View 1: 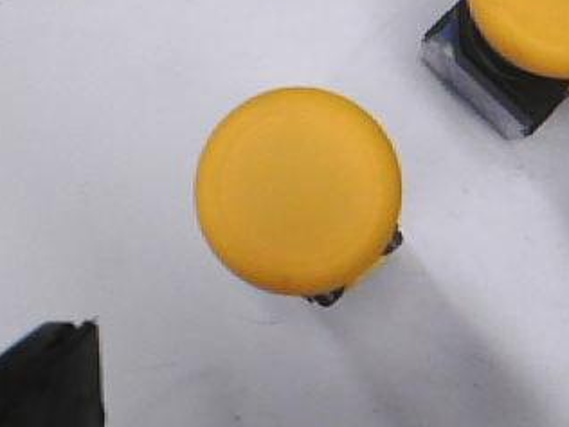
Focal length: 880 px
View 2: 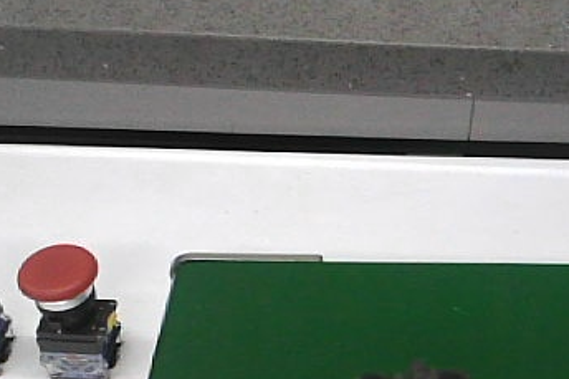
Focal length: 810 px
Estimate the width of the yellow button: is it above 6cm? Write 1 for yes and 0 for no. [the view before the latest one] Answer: 0
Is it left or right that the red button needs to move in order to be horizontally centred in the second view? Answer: Right.
